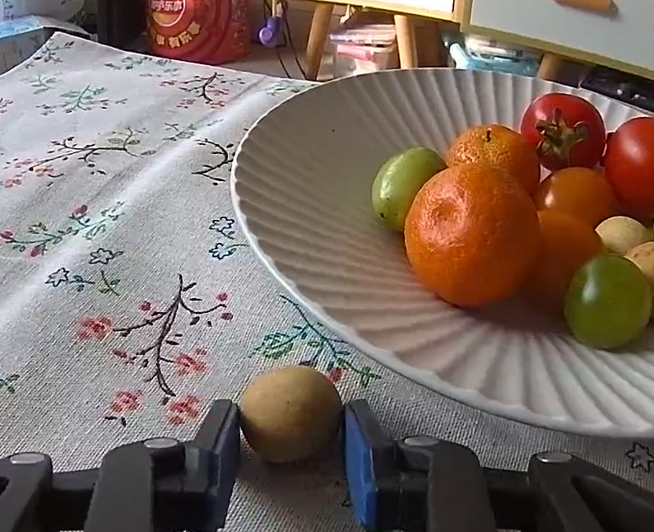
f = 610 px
Tell me the distance from the viewpoint to the white ribbed plate at (317, 228). I need it in millimetres. -> 189 millimetres
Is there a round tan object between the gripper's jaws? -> Yes, a round tan object is between the jaws.
Which is nearer to us in this shot, the surface at (109, 2) or the surface at (466, 105)? -> The surface at (466, 105)
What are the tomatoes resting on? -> The tomatoes are resting on the white ribbed plate.
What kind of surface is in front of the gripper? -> It is a surface covered with a pale cloth that has a floral branch pattern.
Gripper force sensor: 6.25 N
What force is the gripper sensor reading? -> The gripper force sensor reads 6.25 N.
Tell me whether the small tan round fruit at (291, 411) is closer to the camera than the surface at (89, 8). (Y/N) -> Y
